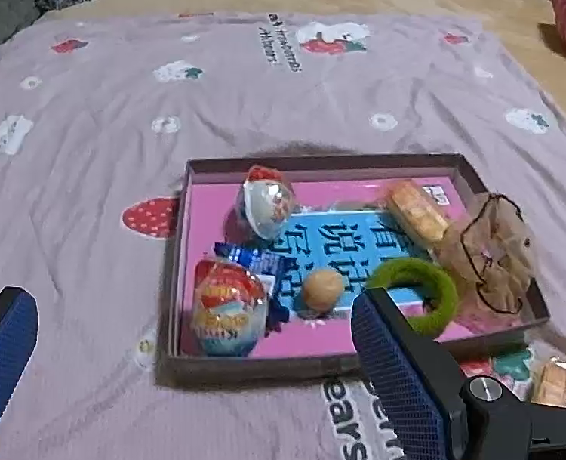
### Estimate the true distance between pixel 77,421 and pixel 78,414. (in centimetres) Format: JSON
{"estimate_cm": 0.6}

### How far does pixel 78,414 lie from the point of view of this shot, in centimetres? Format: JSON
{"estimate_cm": 28.7}

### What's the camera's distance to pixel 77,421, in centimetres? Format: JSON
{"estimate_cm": 28.3}

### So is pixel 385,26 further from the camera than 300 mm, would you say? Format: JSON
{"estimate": true}

